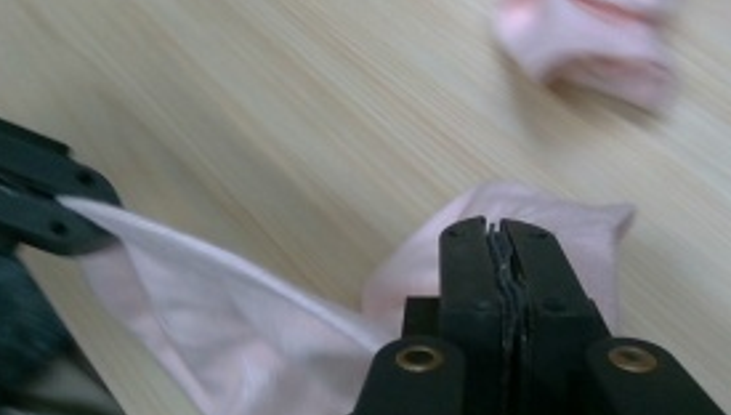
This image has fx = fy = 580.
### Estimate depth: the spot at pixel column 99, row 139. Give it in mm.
262 mm

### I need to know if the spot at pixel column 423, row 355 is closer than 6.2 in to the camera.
yes

